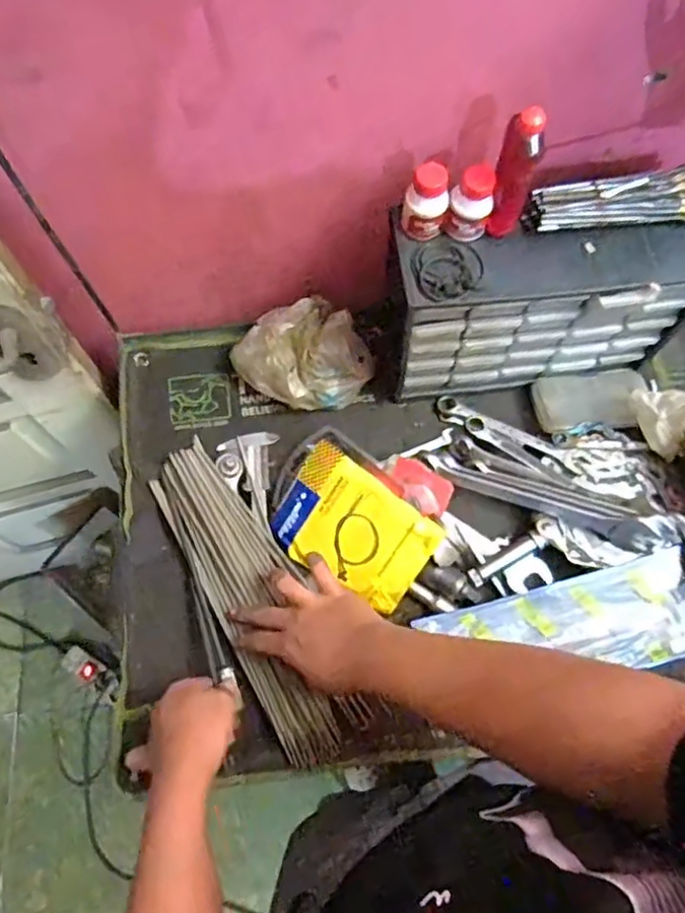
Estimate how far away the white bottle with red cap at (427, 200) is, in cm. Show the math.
Edge pixels: (436, 162), (416, 240)
Physical size ≈ 7.5 cm
Size in the image = √((436 - 416)² + (240 - 162)²) = 81 px
Focal length ≈ 650 px
Distance = focal length × physical size / size in the image = 650 × 7.5 / 81 = 60.2 cm
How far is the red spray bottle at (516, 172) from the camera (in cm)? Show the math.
Edge pixels: (534, 106), (498, 238)
Physical size ≈ 11.9 cm
Size in the image = √((534 - 498)² + (238 - 106)²) = 137 px
Distance = focal length × physical size / size in the image = 650 × 11.9 / 137 = 56.5 cm
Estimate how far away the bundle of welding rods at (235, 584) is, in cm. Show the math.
Edge pixels: (176, 452), (339, 755)
Physical size ≈ 36.7 cm
Size in the image = √((339 - 176)² + (755 - 452)²) = 344 px
Distance = focal length × physical size / size in the image = 650 × 36.7 / 344 = 69.3 cm
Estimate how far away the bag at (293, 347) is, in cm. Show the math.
Edge pixels: (230, 353), (371, 354)
Physical size ≈ 16.8 cm
Size in the image = √((371 - 230)² + (354 - 353)²) = 141 px
Distance = focal length × physical size / size in the image = 650 × 16.8 / 141 = 77.4 cm
